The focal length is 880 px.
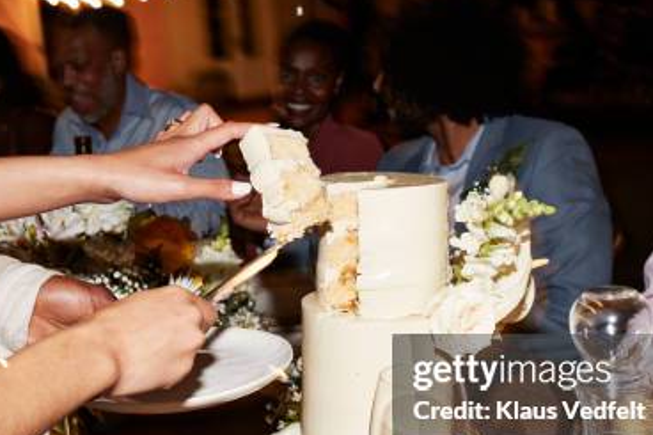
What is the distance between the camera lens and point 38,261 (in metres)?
2.01

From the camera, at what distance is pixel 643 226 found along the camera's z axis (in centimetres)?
408

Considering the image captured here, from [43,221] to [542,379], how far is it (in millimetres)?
1186

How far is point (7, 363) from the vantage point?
2.68 ft

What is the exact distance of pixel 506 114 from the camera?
3.18m

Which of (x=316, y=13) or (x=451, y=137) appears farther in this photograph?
(x=316, y=13)

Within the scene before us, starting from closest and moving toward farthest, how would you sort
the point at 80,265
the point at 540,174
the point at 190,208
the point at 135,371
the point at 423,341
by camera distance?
1. the point at 135,371
2. the point at 423,341
3. the point at 80,265
4. the point at 540,174
5. the point at 190,208

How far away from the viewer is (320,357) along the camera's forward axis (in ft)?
4.08

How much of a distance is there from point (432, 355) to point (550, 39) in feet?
27.1

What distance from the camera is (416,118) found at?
3.30 m

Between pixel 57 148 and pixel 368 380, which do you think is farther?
pixel 57 148

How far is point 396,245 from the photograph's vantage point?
1211 mm

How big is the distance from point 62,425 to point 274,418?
14.8 inches

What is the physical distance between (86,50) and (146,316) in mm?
3400

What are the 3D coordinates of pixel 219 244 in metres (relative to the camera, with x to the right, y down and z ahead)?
(-0.27, 0.07, 2.22)

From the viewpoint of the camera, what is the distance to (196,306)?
1036 millimetres

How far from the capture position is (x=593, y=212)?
9.12 feet

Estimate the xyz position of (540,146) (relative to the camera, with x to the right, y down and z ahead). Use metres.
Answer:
(0.69, -0.23, 2.89)

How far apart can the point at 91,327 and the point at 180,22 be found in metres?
10.0

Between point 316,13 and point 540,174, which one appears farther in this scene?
point 316,13

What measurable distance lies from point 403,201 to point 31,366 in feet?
1.86

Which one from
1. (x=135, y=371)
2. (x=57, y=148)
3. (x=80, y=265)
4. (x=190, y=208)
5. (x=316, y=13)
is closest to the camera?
(x=135, y=371)

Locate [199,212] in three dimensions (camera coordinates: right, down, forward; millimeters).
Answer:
(-495, -20, 3432)
